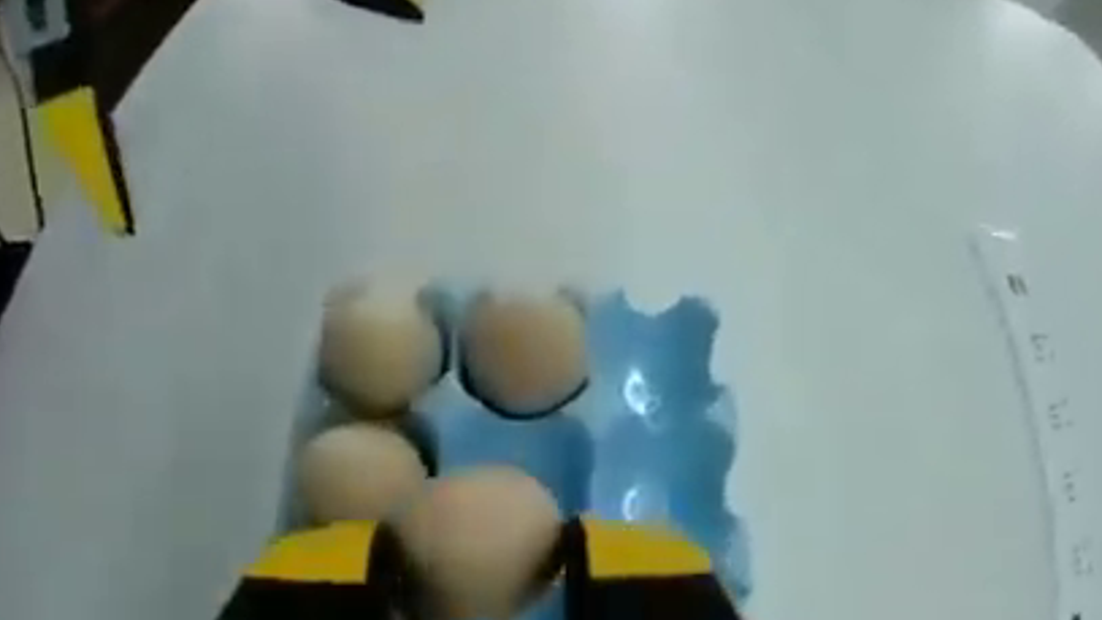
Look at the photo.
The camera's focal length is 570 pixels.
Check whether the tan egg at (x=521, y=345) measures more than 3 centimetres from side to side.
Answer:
Yes.
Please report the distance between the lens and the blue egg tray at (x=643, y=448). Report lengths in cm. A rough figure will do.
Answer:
18 centimetres, roughly.
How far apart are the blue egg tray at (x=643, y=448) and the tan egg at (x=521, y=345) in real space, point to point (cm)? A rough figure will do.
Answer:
Just about 5 centimetres.
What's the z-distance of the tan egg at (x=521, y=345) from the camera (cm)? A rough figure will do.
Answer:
That's 18 centimetres.
